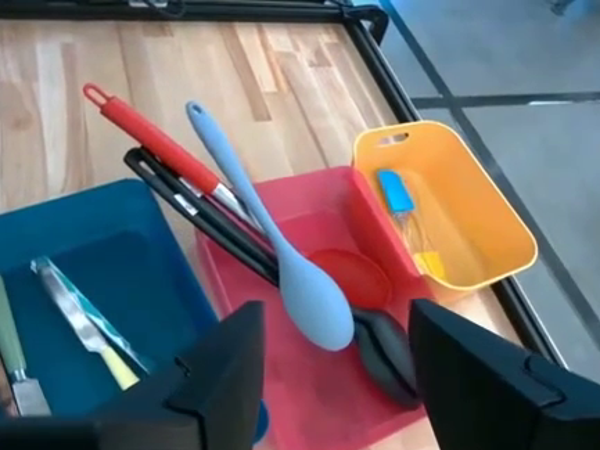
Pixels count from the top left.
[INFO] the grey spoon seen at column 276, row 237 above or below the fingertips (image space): Above.
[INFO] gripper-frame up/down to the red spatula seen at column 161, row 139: 0.3 inches up.
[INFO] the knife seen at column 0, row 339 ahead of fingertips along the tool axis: 8.6 inches.
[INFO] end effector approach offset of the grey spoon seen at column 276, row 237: 11.2 inches.
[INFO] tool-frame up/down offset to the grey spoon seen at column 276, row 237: 3.1 inches down.
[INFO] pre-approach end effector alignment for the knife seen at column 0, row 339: 10.1 inches to the left, 5.6 inches down.
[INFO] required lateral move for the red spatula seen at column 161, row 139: Left.
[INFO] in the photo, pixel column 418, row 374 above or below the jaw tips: Below.
